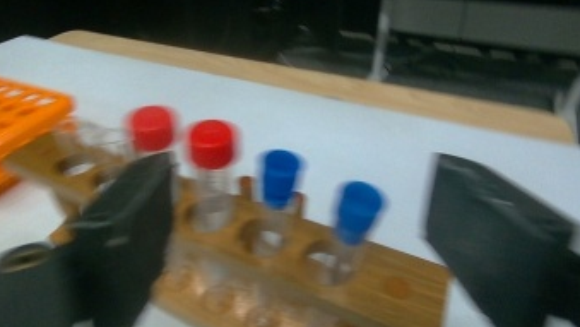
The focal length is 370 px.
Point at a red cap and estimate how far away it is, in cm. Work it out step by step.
Pixel: (211, 136)
Edges: (189, 144), (233, 144)
Size in the image = 233 - 189 = 44 px
Actual size ≈ 1.6 cm
Distance = focal length · actual size / size in the image = 370 · 1.6 / 44 = 13.5 cm
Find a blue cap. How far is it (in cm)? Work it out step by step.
Pixel: (363, 202)
Edges: (338, 237), (370, 186)
Size in the image = √((370 - 338)² + (237 - 186)²) = 60 px
Actual size ≈ 2.2 cm
Distance = focal length · actual size / size in the image = 370 · 2.2 / 60 = 13.6 cm
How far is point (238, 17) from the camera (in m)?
1.62
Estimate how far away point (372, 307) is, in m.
0.13
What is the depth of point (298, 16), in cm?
217.8
